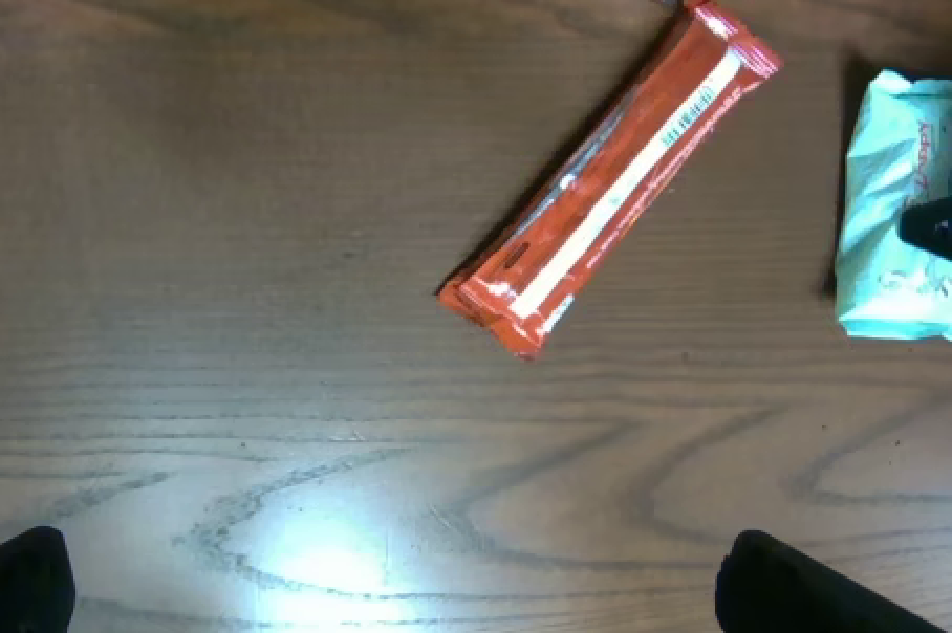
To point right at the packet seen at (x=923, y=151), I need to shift 264 mm to the right and 4 mm up.
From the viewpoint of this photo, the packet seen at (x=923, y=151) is 333 mm away.
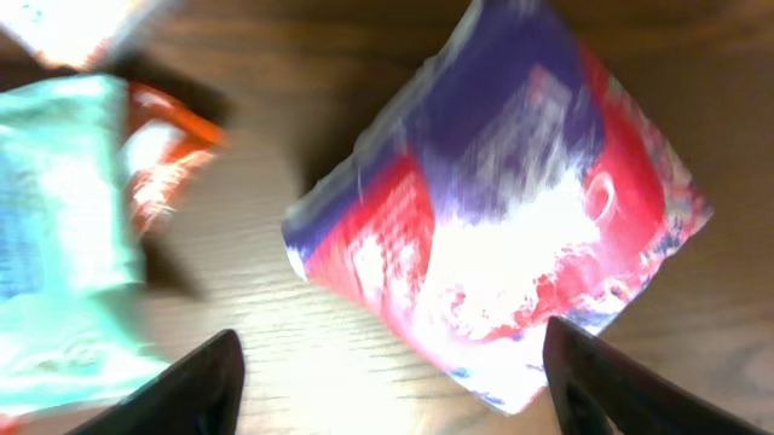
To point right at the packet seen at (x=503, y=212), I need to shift 39 mm to the right and 19 mm up.
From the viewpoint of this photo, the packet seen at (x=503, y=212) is 128 mm away.
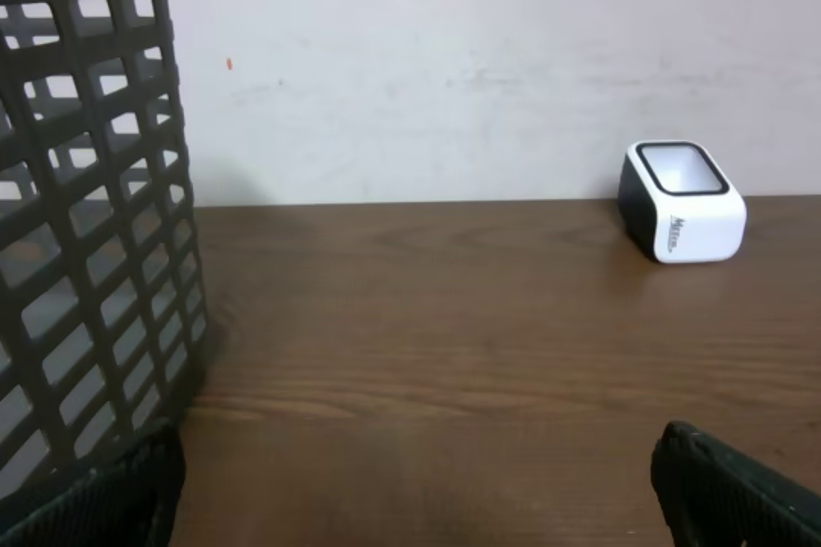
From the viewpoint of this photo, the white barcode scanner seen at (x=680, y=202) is 457 mm away.
